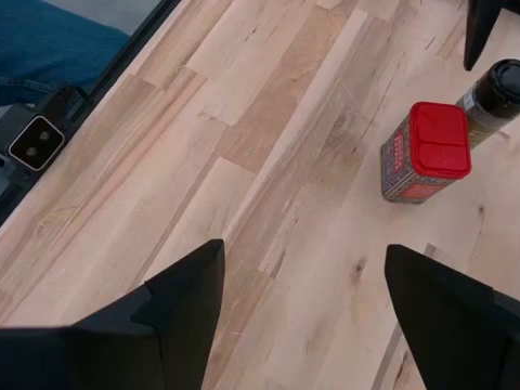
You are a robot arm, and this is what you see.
Hey, in this wrist-cam shot, is the dark-lidded jar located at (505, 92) down or up from the lid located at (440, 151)?
A. down
B. up
B
Can you tell if the lid is to the left of your hand?
A. Yes
B. No
B
From the gripper, is the dark-lidded jar toward the right or left edge of the image?
A. left
B. right
B
Would the fingertips overshoot the level of the dark-lidded jar were the gripper moved 0.4 meters forward along its axis?
A. No
B. Yes
B
